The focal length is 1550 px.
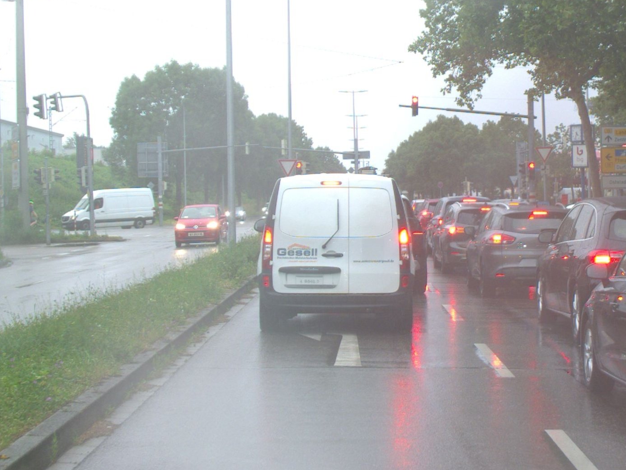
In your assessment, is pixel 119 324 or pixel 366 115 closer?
pixel 119 324

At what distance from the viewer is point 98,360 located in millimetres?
12592

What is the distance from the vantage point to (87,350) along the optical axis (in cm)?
1291

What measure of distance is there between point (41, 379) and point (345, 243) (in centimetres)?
724

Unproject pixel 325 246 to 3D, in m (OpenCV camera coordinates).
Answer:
(0.14, 0.12, 17.02)

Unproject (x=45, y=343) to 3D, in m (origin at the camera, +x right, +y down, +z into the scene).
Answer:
(-2.25, 0.91, 13.12)

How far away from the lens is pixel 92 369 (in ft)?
39.8

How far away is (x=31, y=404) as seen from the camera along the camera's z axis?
9.59 metres

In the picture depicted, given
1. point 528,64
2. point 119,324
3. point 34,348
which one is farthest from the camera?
point 528,64

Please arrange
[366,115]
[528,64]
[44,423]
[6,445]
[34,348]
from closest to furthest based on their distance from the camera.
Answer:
1. [6,445]
2. [44,423]
3. [34,348]
4. [366,115]
5. [528,64]

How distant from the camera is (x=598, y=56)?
1963 inches

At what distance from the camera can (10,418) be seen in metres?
9.31

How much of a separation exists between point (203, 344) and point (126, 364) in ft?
11.3

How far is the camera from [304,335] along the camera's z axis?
55.9ft

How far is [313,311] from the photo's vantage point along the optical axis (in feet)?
58.5

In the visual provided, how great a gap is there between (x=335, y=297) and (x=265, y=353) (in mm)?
2107

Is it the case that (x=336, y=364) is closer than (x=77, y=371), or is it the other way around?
(x=77, y=371)

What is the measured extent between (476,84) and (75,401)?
178 feet

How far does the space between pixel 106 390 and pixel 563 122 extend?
5833cm

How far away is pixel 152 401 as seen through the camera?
1155cm

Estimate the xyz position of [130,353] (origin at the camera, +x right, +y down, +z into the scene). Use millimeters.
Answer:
(-1500, 973, 12800)

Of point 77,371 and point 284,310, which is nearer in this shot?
point 77,371

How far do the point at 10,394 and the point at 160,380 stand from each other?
8.60 ft
